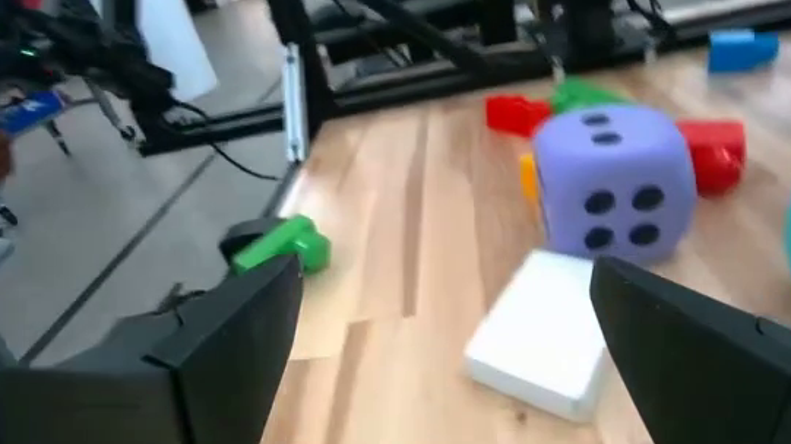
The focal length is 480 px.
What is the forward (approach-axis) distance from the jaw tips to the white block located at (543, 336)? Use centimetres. roughly 10.4 cm
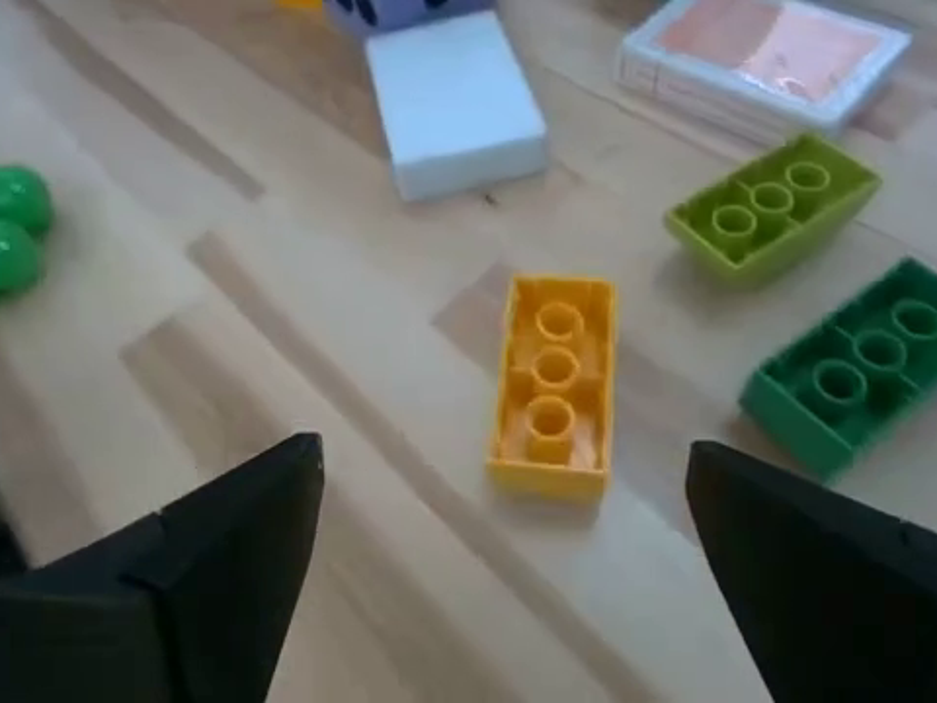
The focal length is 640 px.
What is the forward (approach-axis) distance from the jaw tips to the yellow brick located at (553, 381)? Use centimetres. roughly 7.3 cm
